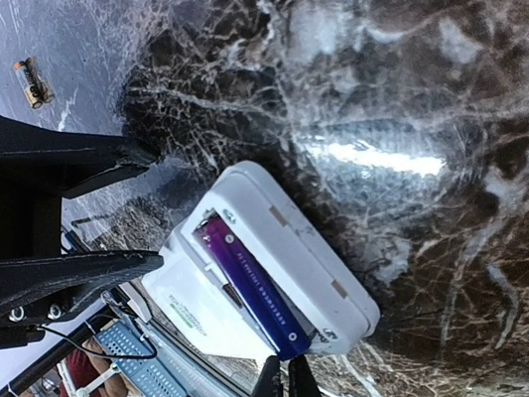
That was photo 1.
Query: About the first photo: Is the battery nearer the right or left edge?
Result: left
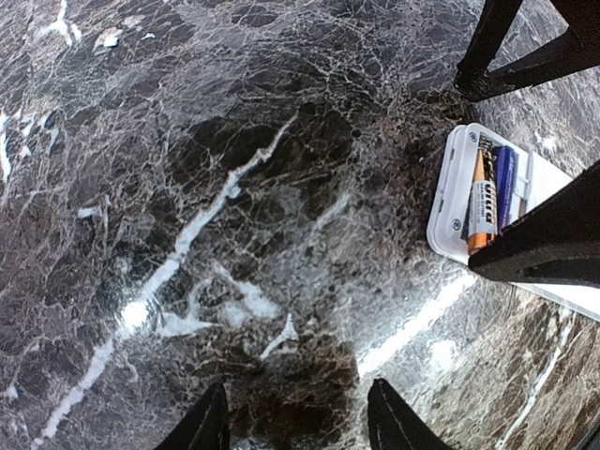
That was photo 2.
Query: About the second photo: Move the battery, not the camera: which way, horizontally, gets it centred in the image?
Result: left
